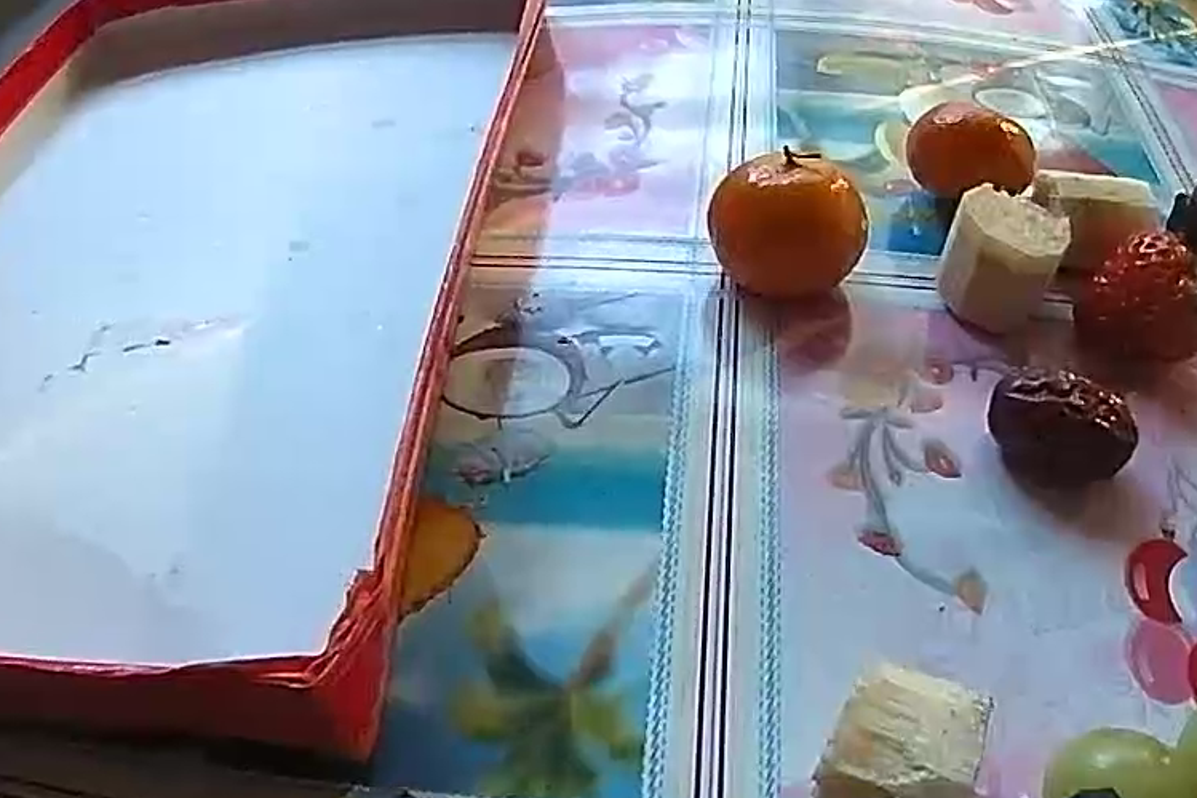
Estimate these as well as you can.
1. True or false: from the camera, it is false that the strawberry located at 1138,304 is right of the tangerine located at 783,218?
false
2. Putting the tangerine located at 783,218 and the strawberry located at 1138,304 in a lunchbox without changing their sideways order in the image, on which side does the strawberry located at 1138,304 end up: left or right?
right
